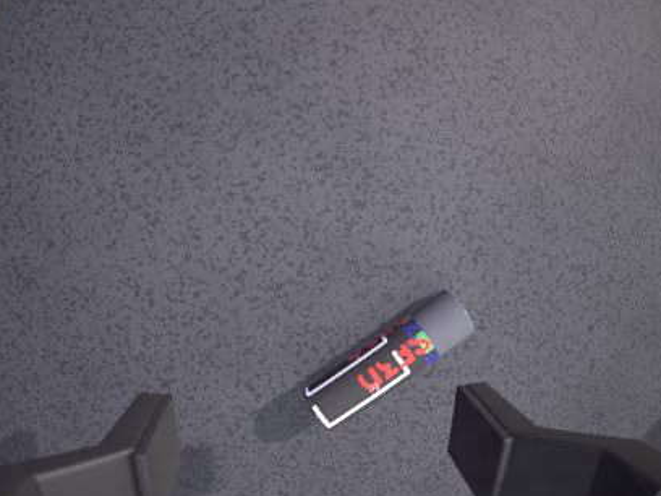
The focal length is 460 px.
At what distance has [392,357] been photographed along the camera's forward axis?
6.56 inches

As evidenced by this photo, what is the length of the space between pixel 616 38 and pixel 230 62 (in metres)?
0.187

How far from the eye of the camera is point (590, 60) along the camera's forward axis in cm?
18.2

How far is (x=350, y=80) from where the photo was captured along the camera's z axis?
16.8cm

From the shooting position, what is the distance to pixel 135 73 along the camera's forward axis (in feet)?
0.508

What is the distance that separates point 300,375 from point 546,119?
154mm

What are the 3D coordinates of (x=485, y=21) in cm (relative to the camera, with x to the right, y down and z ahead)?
(6.8, -9.6, 17.2)

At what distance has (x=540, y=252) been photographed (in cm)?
19.1

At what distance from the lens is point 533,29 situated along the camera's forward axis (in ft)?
0.575

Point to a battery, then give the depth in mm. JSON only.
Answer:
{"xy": [389, 360], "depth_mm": 167}

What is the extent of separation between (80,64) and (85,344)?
0.116 m

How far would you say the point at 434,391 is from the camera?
194 mm

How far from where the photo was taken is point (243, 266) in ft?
0.567

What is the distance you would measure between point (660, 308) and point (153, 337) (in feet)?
0.859

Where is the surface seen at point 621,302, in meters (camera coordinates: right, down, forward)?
(0.153, 0.027, 0.204)
